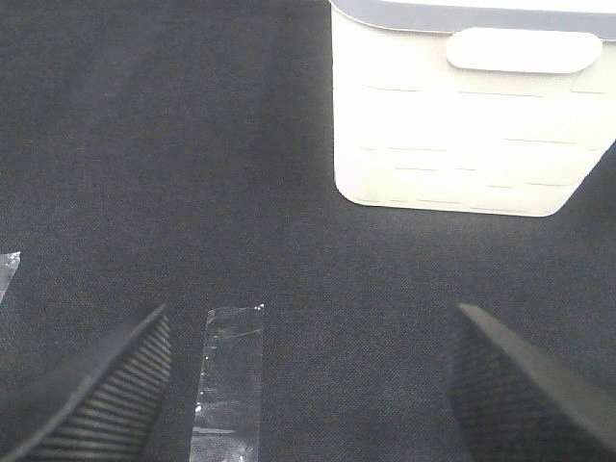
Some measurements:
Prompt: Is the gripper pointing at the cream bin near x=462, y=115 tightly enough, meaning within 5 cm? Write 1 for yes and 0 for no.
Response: 0

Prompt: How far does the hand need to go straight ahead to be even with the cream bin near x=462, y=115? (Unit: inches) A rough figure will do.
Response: about 9 in

